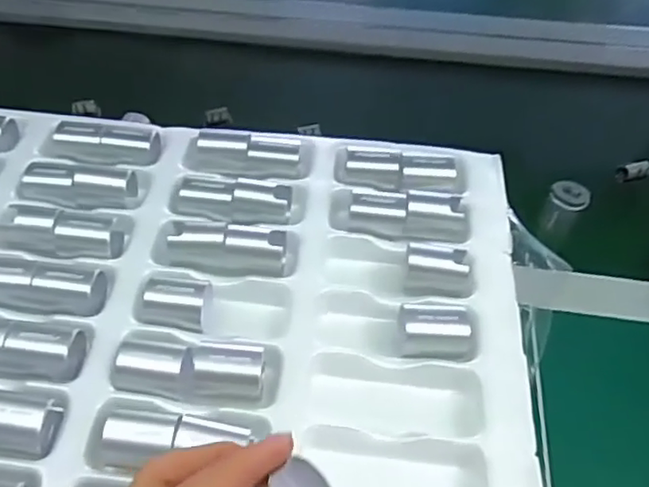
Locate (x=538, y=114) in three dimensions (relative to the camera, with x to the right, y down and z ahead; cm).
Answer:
(42.3, -25.4, 133.6)

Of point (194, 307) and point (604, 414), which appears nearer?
point (194, 307)

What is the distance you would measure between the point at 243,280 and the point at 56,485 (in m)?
0.156

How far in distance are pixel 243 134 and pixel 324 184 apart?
0.230ft

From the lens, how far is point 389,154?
1.418ft

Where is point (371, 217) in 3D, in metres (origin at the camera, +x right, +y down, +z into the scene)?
(0.027, -0.015, 0.403)

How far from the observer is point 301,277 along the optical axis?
1.225ft

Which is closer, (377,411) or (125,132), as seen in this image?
(377,411)

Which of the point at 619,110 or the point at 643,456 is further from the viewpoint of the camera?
the point at 619,110

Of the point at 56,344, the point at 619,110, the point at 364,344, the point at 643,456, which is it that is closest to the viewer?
the point at 56,344

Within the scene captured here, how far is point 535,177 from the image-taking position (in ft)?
4.603

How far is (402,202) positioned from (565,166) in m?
1.032

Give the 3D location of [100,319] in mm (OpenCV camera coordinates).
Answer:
(-129, 44, 338)

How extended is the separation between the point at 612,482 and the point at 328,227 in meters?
0.331

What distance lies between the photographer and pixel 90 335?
33.3 centimetres

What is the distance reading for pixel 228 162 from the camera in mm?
440

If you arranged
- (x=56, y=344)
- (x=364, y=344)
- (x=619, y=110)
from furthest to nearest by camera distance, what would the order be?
(x=619, y=110)
(x=364, y=344)
(x=56, y=344)

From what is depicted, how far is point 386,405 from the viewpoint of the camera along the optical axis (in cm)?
32.7

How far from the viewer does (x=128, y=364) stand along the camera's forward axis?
0.314 metres

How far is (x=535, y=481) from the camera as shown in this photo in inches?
11.99

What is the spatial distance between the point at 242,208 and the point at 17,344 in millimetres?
160

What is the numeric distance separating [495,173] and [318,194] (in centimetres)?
12.7

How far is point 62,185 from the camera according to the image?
0.400 metres
